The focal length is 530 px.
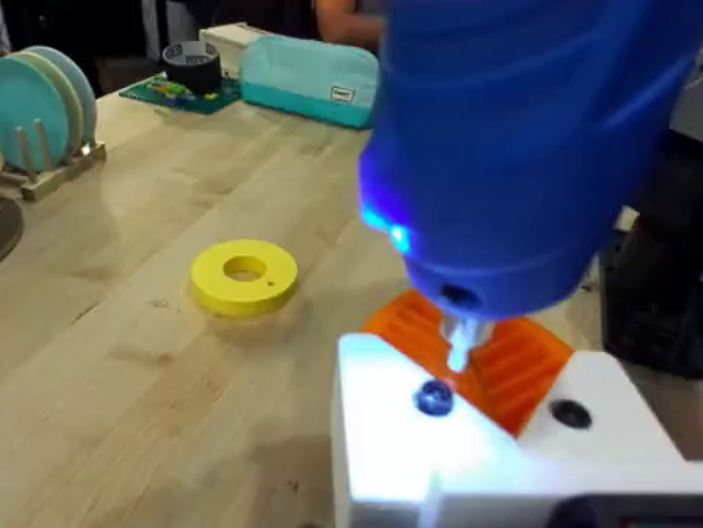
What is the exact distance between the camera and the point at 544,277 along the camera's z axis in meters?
0.09

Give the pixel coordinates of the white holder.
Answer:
(384, 426)

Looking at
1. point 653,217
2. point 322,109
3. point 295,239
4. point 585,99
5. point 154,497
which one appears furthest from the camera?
point 322,109

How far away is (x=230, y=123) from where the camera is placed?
2.463ft

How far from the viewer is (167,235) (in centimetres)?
50.5

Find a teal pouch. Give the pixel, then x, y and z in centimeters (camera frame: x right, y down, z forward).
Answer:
(311, 74), at (-5.9, -27.2, 76.7)

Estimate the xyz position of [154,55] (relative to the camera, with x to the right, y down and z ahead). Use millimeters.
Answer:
(-942, -997, 2500)

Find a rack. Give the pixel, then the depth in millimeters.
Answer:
(72,172), 577 millimeters

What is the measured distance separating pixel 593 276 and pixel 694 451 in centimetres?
19.1

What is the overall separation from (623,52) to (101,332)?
0.40 meters

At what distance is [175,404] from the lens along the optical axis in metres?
0.34

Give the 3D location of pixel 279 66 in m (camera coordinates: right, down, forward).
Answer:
(-0.108, -0.291, 0.785)

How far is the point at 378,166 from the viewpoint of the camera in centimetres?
9.0

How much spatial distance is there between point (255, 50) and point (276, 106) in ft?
0.29

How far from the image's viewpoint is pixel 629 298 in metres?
0.47

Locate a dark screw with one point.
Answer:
[437, 396]

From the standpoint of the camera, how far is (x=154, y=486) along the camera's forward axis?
0.972 feet

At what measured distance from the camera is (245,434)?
0.33 metres

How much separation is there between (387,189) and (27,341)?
1.249 ft

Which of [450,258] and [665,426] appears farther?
[665,426]

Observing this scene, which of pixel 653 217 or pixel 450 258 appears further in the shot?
pixel 653 217
